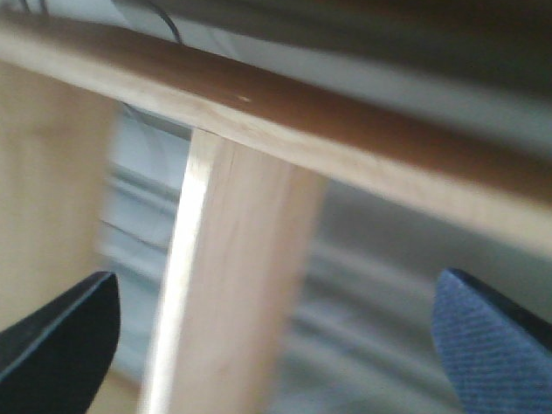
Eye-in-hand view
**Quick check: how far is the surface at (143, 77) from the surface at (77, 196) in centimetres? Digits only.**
46.2

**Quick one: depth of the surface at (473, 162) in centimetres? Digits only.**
22.9

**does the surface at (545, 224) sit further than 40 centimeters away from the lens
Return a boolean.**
False

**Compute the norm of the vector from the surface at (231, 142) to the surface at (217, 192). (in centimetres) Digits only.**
3.6

